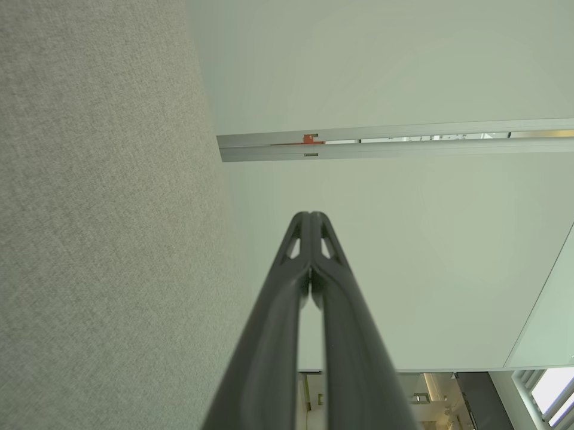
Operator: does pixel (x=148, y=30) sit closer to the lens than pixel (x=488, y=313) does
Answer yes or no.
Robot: Yes.
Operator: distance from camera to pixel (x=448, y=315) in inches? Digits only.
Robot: 39.3
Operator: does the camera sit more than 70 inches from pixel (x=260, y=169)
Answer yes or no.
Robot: No.
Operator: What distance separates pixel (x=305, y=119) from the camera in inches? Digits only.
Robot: 27.3
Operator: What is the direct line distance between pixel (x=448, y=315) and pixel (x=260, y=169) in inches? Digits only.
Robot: 32.5
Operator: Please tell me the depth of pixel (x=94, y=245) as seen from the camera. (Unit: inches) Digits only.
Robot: 7.4
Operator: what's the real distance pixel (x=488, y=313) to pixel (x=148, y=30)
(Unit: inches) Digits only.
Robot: 47.7
